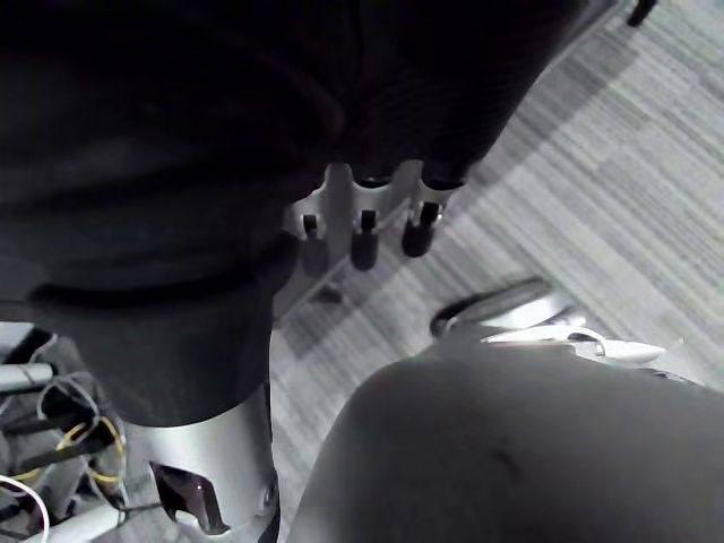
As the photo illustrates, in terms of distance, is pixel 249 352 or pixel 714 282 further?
pixel 714 282

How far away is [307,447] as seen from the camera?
2.102ft

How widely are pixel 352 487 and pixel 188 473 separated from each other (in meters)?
0.045

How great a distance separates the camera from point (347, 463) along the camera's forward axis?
10.4 centimetres

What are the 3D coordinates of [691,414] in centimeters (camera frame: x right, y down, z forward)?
(10.6, 4.2, 10.3)

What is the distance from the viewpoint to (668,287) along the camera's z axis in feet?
1.652

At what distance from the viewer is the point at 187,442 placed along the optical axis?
0.224 feet

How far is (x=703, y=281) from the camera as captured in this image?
1.612 ft

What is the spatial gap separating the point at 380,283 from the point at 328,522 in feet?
1.726

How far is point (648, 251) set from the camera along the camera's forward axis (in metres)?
0.510

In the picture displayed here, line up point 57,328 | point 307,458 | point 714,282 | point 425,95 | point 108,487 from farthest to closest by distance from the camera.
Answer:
1. point 108,487
2. point 307,458
3. point 714,282
4. point 425,95
5. point 57,328

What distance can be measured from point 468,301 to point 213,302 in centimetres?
56.0

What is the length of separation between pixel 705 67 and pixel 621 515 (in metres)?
0.735

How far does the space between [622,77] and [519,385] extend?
2.121ft

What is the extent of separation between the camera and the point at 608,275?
0.523 meters

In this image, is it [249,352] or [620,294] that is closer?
[249,352]

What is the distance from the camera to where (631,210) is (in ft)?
1.687

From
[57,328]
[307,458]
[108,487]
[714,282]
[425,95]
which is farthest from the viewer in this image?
[108,487]

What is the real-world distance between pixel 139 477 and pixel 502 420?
0.886 meters

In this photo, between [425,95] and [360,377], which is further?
[360,377]

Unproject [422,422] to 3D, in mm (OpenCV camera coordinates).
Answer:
(22, 45, 109)

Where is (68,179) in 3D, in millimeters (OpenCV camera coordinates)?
(-35, -13, 42)

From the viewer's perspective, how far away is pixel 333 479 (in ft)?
0.334
